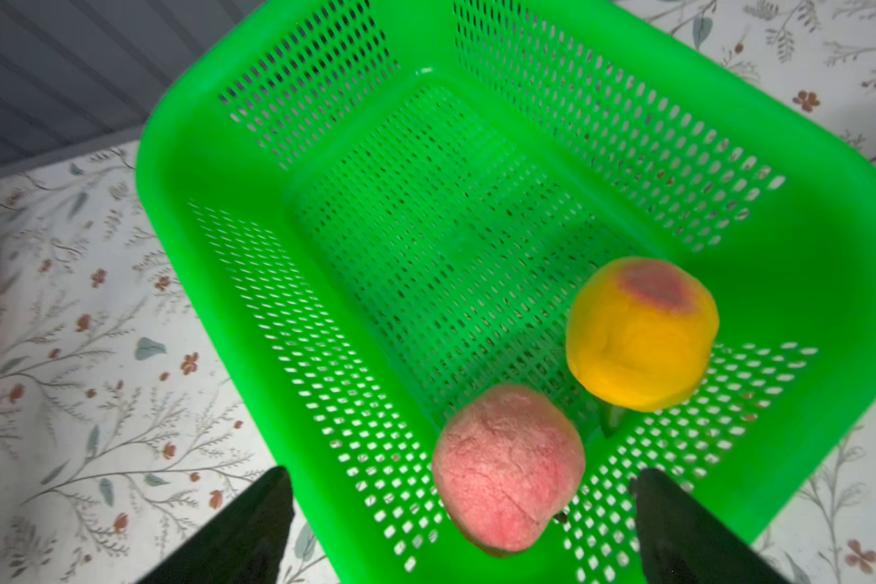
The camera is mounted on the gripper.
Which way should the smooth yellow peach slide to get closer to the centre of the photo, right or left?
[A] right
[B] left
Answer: [B]
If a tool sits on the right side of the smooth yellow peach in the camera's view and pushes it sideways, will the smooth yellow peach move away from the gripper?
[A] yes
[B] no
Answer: [B]
